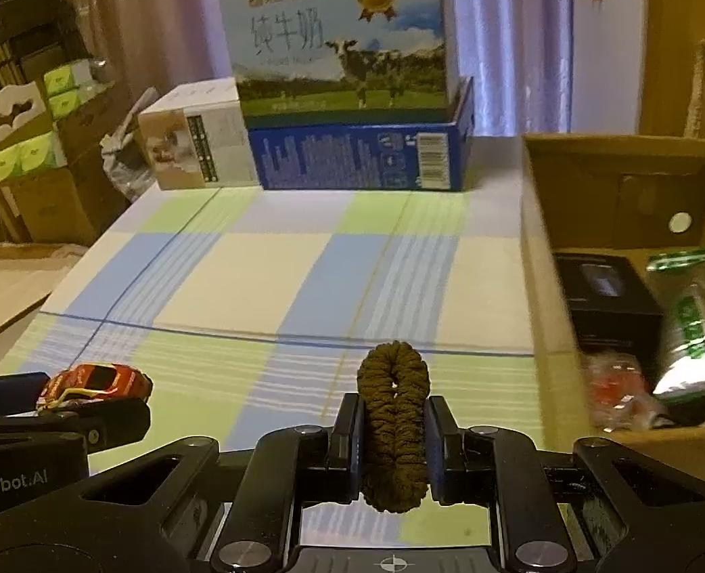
larger camera distance point (371, 397) or point (215, 74): Point (215, 74)
point (412, 290) depth (from camera): 48 cm
est. distance point (412, 290) to point (215, 74): 153 cm
more distant of point (666, 190) / point (185, 461): Point (666, 190)
extra depth of point (123, 299) over point (679, 227): 10 cm
distance point (666, 190) to point (679, 227): 5 cm
